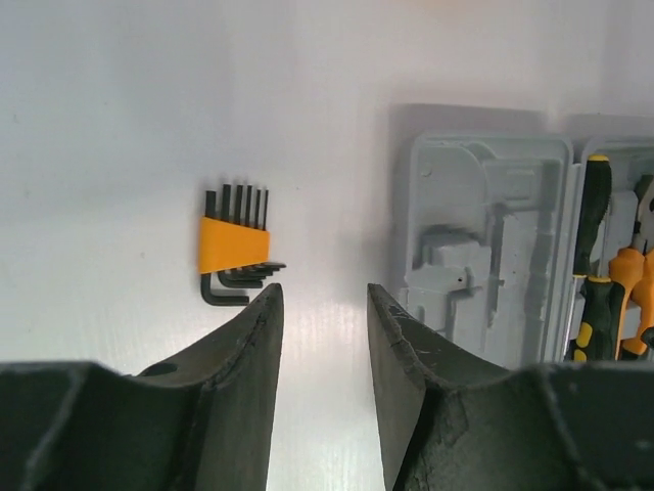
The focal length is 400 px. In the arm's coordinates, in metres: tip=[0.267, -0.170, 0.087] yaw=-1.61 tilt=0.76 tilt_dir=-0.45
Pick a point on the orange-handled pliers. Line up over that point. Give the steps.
Orange-handled pliers: at (632, 266)
Where the gripper would land: (276, 254)
Gap right in the image ≈ 0.266 m
Gap up in the image ≈ -0.027 m
Image right, in the arm's axes = (cos(yaw), sin(yaw)) = (cos(-1.61), sin(-1.61)) = (-0.039, -0.999)
Image up, in the arm's axes = (-sin(yaw), cos(yaw)) = (0.999, -0.039)
Move = gap right × image right + gap up × image up = 0.266 × (-0.039, -0.999) + (-0.027) × (0.999, -0.039) = (-0.037, -0.265) m
New position = tip + move = (0.267, -0.170) + (-0.037, -0.265) = (0.230, -0.435) m
Distance to move = √((-0.037)² + (-0.265)²) = 0.268 m
Lined up before the move (within 0.02 m)? 0.268 ≥ 0.02, so no
